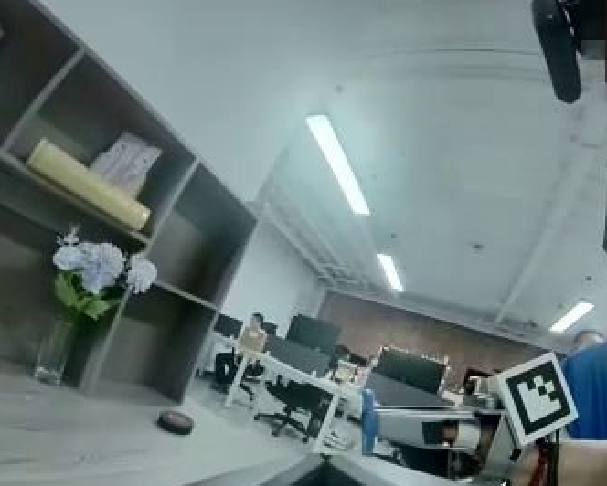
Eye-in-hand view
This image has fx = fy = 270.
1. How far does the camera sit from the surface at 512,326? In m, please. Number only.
3.91
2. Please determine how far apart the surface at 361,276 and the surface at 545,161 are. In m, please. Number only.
3.68
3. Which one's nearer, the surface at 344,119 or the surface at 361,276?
surface at 344,119
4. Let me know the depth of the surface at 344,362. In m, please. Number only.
2.51
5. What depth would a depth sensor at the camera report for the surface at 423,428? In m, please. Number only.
0.19
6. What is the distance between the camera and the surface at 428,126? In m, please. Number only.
2.14
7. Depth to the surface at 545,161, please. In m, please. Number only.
1.76
